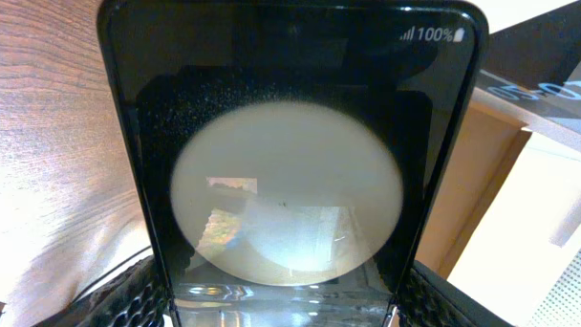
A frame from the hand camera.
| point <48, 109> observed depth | 8.9 inches |
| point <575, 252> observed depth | 77.0 inches |
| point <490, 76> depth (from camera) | 33.4 inches |
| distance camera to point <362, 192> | 2.9 inches |
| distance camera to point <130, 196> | 16.4 inches |
